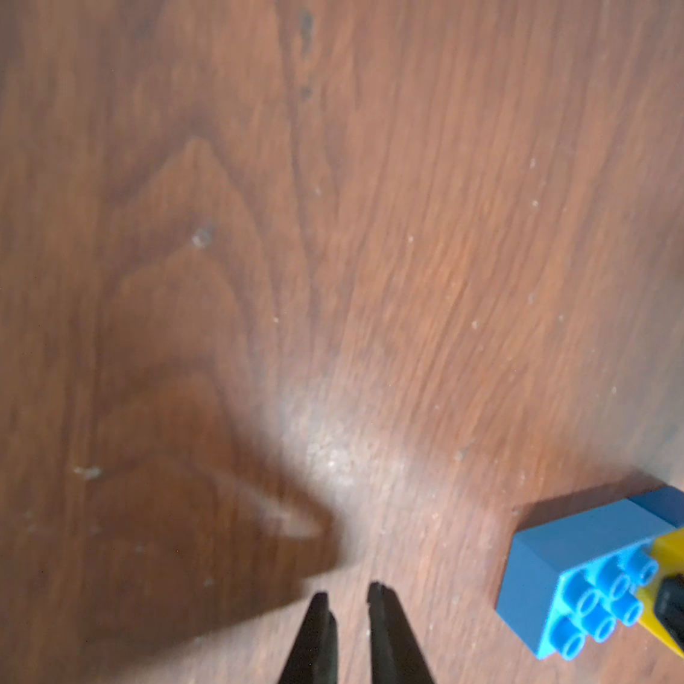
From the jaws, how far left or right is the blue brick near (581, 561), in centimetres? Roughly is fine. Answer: 7 to the right
